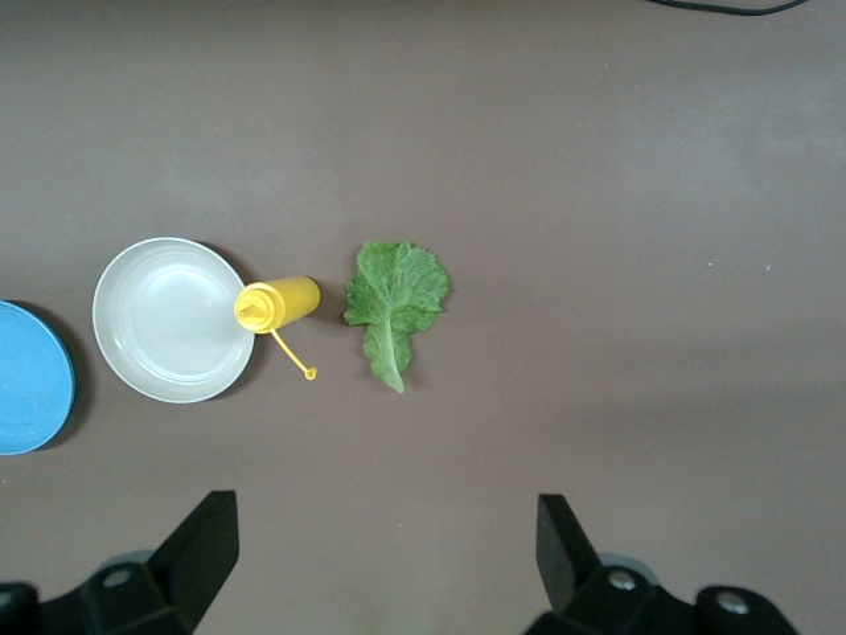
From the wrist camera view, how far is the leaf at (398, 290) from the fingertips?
about 43.1 centimetres
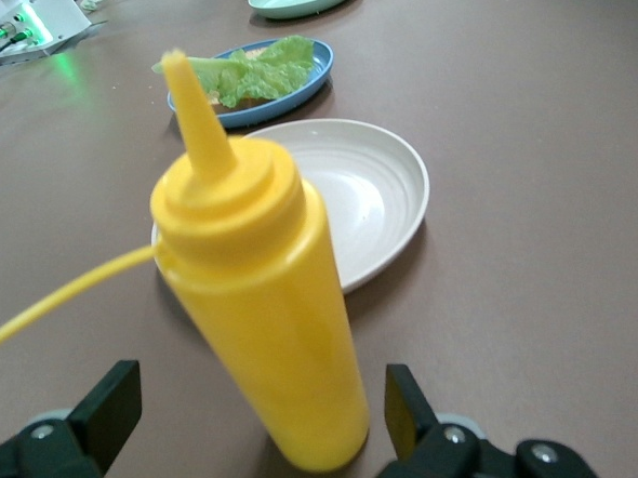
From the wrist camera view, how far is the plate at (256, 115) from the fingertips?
about 30.8 centimetres
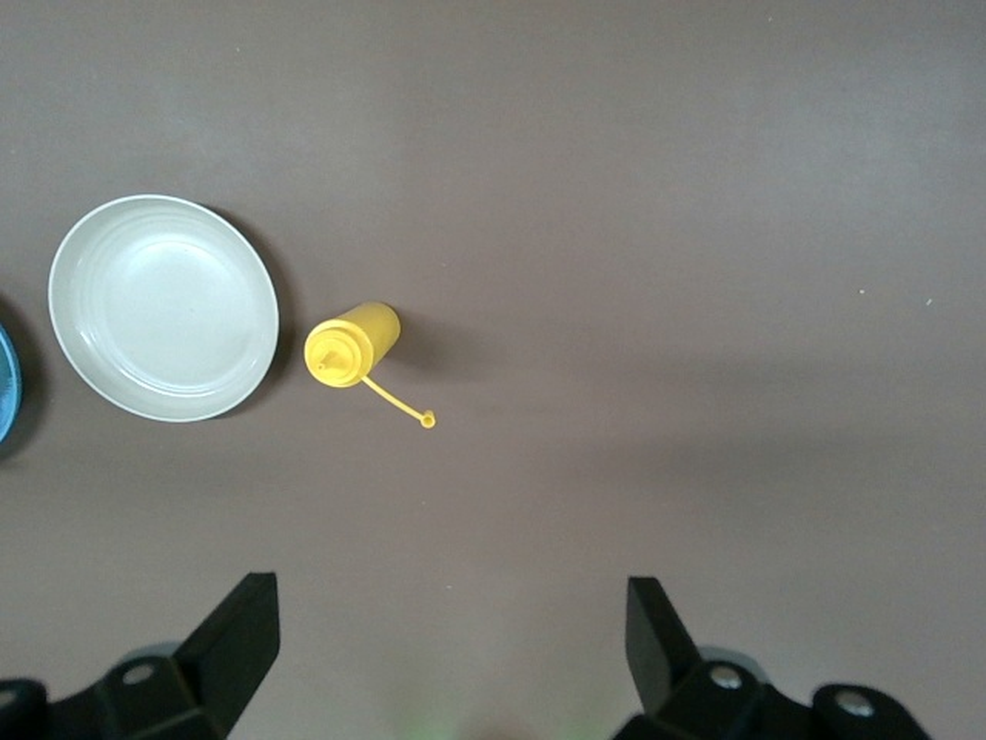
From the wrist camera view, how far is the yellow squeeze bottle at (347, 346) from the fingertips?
about 26.1 centimetres
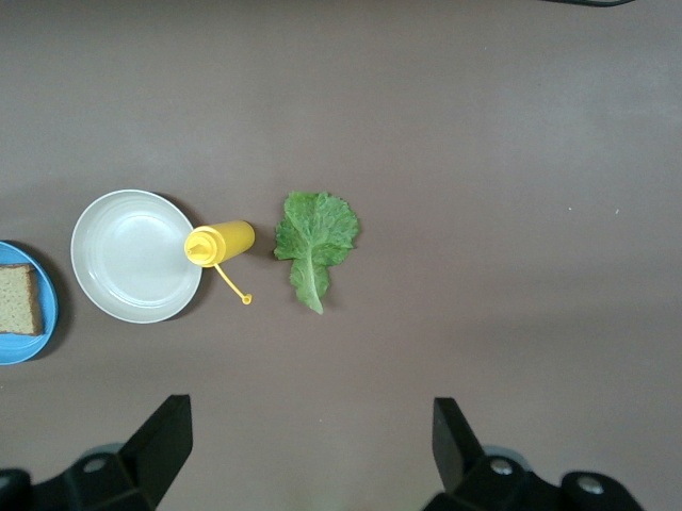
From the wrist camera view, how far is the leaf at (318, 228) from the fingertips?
about 43.1 centimetres
